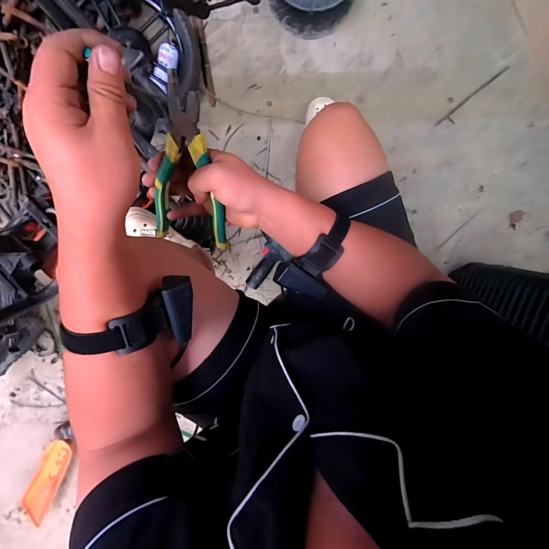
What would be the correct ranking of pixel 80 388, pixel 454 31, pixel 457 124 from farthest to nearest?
pixel 457 124 > pixel 454 31 > pixel 80 388

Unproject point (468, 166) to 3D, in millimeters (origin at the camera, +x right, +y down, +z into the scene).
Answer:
(755, -419, 1094)

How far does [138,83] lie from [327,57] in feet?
2.44

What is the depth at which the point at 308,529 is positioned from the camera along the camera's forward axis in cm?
19.8

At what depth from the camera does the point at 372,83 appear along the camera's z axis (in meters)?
0.91

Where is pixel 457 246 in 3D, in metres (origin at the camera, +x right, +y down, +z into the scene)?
(0.718, -0.111, 1.105)

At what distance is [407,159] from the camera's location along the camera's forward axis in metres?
1.00

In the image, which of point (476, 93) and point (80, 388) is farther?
point (476, 93)

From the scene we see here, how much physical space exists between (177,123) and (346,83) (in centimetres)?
84.4

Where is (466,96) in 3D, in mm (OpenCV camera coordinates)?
(649, -599, 951)

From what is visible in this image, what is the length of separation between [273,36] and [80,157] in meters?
1.02

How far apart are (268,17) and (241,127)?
0.35 m

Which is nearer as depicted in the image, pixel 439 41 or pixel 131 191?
pixel 131 191

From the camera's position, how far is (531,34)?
3.055 ft

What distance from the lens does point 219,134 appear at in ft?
3.18

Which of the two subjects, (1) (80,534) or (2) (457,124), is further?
(2) (457,124)

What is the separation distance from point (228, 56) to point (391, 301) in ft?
3.36

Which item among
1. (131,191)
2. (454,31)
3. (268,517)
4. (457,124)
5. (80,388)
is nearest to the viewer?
(268,517)

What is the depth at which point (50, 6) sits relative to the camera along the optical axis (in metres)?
0.38

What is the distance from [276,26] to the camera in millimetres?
925

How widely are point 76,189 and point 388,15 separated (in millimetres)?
1159

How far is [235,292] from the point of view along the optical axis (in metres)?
0.46

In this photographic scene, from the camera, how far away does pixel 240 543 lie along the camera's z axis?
188mm
